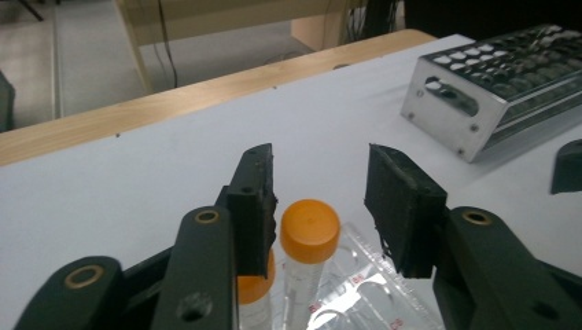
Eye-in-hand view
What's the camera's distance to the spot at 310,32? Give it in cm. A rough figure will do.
Around 198 cm
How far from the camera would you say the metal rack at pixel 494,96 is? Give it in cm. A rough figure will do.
Around 26 cm
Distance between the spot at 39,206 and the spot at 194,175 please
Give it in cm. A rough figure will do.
Around 13 cm
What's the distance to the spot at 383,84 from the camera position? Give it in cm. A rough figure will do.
Around 42 cm
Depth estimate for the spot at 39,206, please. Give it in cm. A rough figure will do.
Around 25 cm
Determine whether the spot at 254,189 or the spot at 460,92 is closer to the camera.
The spot at 254,189
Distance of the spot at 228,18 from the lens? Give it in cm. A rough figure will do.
Around 143 cm
